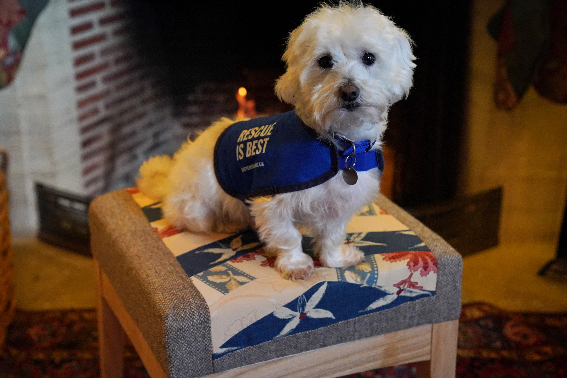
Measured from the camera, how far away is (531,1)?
168 centimetres

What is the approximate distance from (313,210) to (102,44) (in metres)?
1.41

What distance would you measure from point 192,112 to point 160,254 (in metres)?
1.38

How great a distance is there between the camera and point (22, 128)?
6.30ft

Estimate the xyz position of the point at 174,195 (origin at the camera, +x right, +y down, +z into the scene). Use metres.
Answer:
(-0.21, 0.01, 1.10)

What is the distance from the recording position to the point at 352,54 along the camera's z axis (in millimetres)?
860

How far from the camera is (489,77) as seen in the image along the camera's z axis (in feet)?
6.22

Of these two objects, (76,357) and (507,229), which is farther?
(507,229)

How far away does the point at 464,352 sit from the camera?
1470 millimetres

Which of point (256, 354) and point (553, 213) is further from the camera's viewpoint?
point (553, 213)

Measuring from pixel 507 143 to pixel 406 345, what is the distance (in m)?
1.21

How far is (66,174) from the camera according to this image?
2027 mm

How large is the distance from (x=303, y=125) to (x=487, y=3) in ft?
3.87

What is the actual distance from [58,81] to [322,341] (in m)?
1.41

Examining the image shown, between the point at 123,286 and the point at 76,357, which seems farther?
the point at 76,357

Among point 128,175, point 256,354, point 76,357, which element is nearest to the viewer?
point 256,354

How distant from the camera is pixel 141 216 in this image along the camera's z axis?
1.13 m

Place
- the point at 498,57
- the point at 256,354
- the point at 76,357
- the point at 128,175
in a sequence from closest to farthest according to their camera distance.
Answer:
the point at 256,354 < the point at 76,357 < the point at 498,57 < the point at 128,175

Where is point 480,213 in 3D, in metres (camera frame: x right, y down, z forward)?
(0.66, 0.08, 1.96)

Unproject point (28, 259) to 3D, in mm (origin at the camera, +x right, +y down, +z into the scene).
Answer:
(-859, 239, 1959)

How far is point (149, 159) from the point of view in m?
1.28

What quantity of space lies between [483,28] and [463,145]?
15.5 inches

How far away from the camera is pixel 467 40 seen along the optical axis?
74.2 inches
